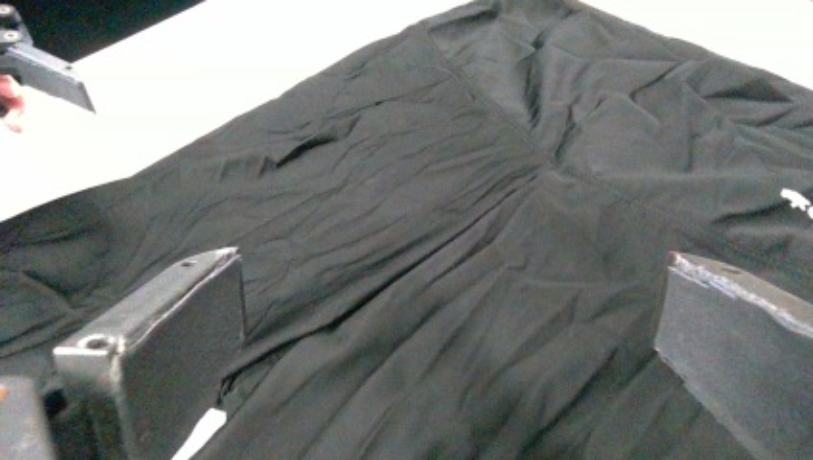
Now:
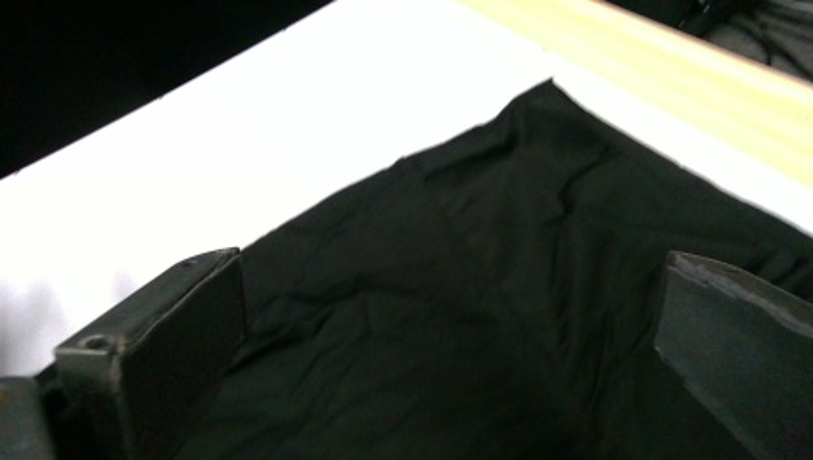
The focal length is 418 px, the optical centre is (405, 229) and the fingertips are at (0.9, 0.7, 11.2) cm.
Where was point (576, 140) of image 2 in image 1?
[545, 6]
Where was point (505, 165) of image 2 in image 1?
[492, 28]
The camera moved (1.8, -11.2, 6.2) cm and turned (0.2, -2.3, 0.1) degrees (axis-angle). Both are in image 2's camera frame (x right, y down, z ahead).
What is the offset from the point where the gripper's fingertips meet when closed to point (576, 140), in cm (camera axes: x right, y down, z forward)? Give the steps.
In image 1: (545, 6)
Lens distortion: small
Corrected for the turn = (545, 6) rotated by (-0.2, 2.3, -0.1) degrees = (563, 4)
Shift in y = 4 − 140 = -136 px
Pixels from centre = 4 − 229 = -225 px
Depth = (focal length × move down − pixels from centre × move ahead) / shift = (418 × (-11.2) − (-225) × 6.2) / (-136) = (-4681.6 − (-1395)) / (-136) = -3286.6 / (-136) = 24.2 cm
Right of the camera = (x − centre x) × depth / focal length = (576 − 405) × 24.2 / 418 = 9.9 cm
Down from the camera = (y − centre y) × depth / focal length = (140 − 229) × 24.2 / 418 = -5.2 cm
From the fingertips = (right, down, depth) − fingertips = (9.9, -5.2, 24.2) − (0.9, 0.7, 11.2) = (9.0, -5.9, 13.0) cm
Is that point where the fingertips would close? no
